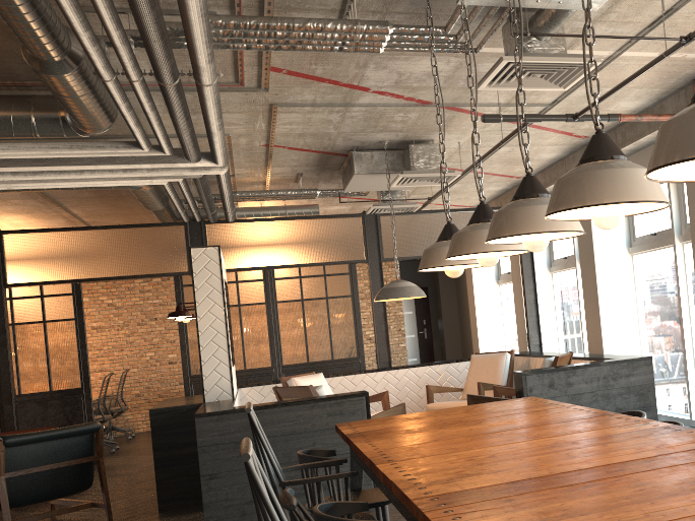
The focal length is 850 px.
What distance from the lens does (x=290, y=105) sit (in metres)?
7.05

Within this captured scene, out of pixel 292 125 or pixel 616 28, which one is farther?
pixel 292 125

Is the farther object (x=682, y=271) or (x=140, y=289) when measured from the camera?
(x=140, y=289)

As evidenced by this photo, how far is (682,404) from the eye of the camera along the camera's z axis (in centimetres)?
816

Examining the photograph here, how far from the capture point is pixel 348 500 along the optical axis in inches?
141

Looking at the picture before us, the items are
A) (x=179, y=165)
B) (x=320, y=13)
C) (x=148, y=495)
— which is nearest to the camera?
(x=320, y=13)

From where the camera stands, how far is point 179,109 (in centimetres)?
557

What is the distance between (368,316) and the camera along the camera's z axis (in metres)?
15.6

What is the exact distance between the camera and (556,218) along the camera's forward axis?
2.44 m

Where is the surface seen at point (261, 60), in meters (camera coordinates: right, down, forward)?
(-0.51, -1.29, 5.96)

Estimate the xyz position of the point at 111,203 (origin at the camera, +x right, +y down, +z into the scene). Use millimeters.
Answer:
(-2680, -658, 11438)

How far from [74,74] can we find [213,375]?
3146 millimetres

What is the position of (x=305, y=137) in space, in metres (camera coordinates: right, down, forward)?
(-0.35, -1.12, 8.26)

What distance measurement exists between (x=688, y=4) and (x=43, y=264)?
306 inches

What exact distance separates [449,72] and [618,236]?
3735mm

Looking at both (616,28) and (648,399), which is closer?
(616,28)

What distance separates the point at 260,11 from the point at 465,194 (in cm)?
755

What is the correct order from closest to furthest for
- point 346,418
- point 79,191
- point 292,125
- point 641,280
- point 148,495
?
point 346,418 → point 292,125 → point 148,495 → point 641,280 → point 79,191

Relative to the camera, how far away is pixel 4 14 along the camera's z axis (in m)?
4.30

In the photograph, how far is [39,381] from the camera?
1141 centimetres

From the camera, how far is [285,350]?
11697 millimetres

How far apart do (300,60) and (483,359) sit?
4540 mm

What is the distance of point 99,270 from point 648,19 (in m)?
7.18
